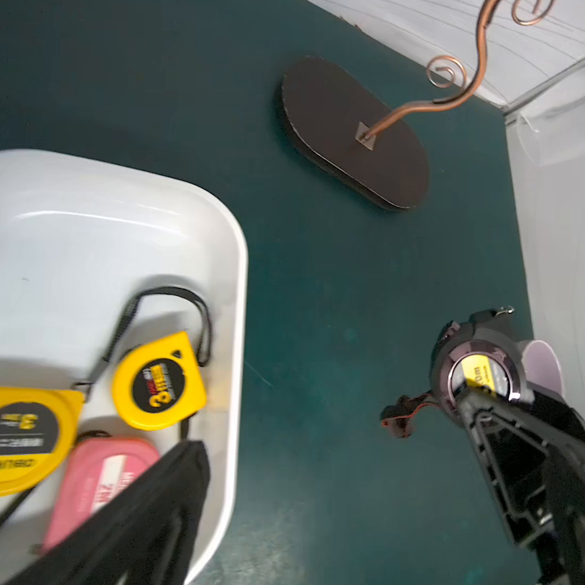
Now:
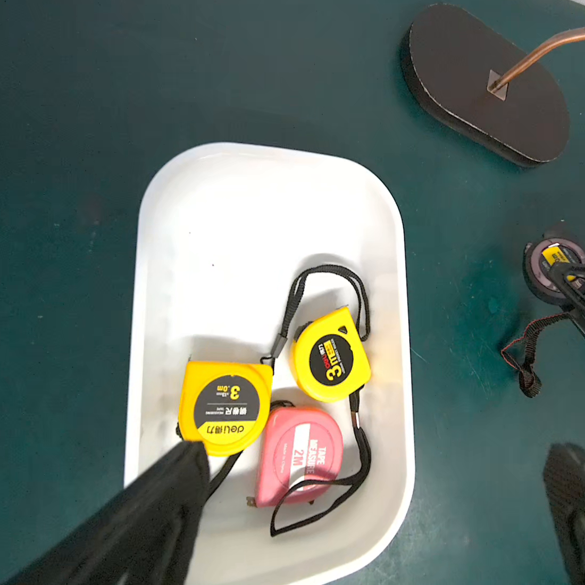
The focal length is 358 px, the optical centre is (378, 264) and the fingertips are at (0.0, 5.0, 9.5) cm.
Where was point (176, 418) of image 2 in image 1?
out of view
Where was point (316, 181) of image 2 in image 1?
[156, 202]
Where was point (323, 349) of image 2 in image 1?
[149, 373]
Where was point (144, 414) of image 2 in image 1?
out of view
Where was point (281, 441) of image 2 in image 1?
[84, 476]
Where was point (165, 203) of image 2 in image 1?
out of view
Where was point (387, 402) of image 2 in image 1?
[216, 429]
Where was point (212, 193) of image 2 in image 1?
[30, 201]
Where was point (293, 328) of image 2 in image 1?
[119, 351]
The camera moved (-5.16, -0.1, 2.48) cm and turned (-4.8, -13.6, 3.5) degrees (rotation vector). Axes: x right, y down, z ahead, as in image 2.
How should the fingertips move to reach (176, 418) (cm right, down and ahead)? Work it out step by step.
Match in image 1: out of view, so can't triangulate
Depth by eye ≈ 22.6 cm
Right of the camera ≈ -12.8 cm
Down from the camera ≈ 9.1 cm
From the fingertips = (right, down, depth) − fingertips = (-12.8, 9.1, 22.6) − (0.0, 5.0, 9.5) = (-12.8, 4.1, 13.1) cm
Would the fingertips close on that exact spot? no
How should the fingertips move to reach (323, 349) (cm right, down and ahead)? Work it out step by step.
Match in image 1: (149, 373)
Lens distortion: small
With the camera's turn undone = (149, 373) rotated by (4.8, 13.6, -3.5) degrees = (263, 341)
Shift in x = 263 − 323 = -60 px
Pixels from centre = 263 − 378 = -115 px
Depth = (focal length × move right − pixels from centre × move ahead) ÷ shift = (358 × (-5.16) − (-115) × 2.48) ÷ (-60) = (-1847.28 − (-285.2)) ÷ (-60) = -1562.08 ÷ (-60) = 26.0 cm
Right of the camera ≈ -4.0 cm
Down from the camera ≈ 5.8 cm
From the fingertips = (right, down, depth) − fingertips = (-4.0, 5.8, 26.0) − (0.0, 5.0, 9.5) = (-4.0, 0.8, 16.5) cm
Would the fingertips close on that exact spot? no
